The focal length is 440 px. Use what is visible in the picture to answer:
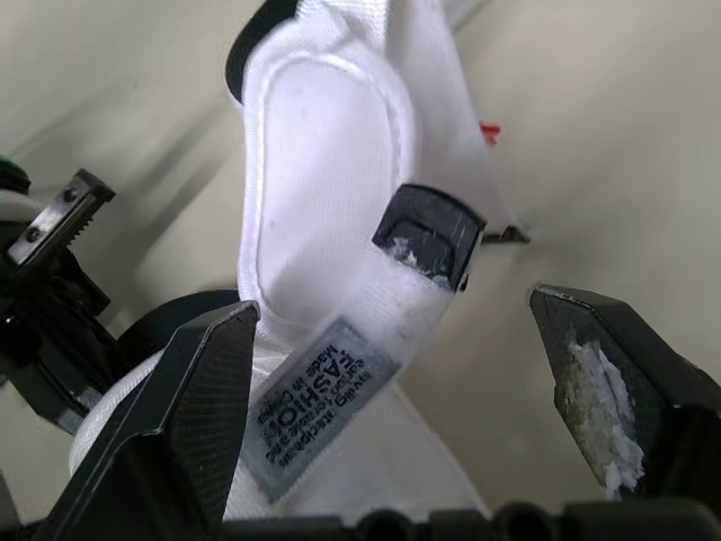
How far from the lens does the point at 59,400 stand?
0.151 meters

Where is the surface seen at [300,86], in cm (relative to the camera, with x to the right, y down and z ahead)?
(-1.7, -4.9, 11.5)

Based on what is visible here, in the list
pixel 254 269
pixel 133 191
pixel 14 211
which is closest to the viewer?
pixel 254 269

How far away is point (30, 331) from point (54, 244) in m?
0.033

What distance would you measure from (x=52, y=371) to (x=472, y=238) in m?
0.155

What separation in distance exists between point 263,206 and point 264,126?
22mm

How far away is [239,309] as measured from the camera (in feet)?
0.295

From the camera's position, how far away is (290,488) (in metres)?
0.087

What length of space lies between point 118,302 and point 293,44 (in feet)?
0.545

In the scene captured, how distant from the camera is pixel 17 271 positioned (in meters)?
0.153

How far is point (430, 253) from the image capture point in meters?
0.085

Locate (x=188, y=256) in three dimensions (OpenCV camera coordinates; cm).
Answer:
(-8.6, -0.8, 21.4)

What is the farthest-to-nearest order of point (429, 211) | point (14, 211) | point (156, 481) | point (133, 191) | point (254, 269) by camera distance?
point (133, 191) → point (14, 211) → point (254, 269) → point (429, 211) → point (156, 481)

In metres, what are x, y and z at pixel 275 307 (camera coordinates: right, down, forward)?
(-0.023, 0.009, 0.116)

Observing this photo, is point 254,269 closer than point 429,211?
No

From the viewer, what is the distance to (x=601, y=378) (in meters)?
0.073

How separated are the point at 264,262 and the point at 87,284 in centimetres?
12.3

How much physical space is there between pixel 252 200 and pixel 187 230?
0.108 meters

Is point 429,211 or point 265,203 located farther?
point 265,203

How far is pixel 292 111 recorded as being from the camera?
118 mm

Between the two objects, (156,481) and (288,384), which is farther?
(288,384)

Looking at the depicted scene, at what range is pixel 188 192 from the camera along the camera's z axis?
0.748ft

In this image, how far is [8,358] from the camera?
155 mm
